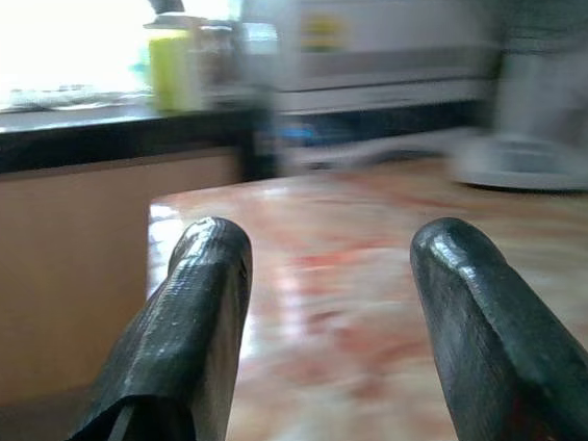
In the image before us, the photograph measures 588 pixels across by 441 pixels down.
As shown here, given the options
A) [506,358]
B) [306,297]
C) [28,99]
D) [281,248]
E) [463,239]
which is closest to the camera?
[506,358]

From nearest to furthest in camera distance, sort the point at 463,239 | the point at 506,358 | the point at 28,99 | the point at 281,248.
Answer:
1. the point at 506,358
2. the point at 463,239
3. the point at 281,248
4. the point at 28,99

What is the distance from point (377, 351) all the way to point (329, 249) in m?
0.21

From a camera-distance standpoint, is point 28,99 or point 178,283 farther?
point 28,99

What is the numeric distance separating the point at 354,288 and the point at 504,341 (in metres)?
0.42

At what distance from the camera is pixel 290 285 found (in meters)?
0.50

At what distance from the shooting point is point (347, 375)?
354mm

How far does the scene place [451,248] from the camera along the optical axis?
0.09 m

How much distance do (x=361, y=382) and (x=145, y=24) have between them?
1.18 m

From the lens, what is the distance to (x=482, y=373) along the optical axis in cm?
6.9

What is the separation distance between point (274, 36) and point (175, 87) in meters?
0.29

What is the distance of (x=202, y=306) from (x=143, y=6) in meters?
1.39

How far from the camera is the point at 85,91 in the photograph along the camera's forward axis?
51.75 inches

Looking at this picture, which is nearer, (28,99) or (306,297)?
(306,297)

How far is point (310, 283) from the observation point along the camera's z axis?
1.643 ft

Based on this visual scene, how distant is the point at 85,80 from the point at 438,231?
143.5 centimetres

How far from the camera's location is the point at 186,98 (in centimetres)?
112.2

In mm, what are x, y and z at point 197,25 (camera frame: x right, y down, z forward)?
(-251, -507, 1115)

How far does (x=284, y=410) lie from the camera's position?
325 millimetres

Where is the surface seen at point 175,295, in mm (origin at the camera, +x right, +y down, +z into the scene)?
(-19, 12, 69)

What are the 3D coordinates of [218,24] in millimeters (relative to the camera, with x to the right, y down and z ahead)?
(-206, -534, 1166)

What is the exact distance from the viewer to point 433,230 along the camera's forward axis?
100 millimetres

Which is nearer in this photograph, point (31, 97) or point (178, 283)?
point (178, 283)
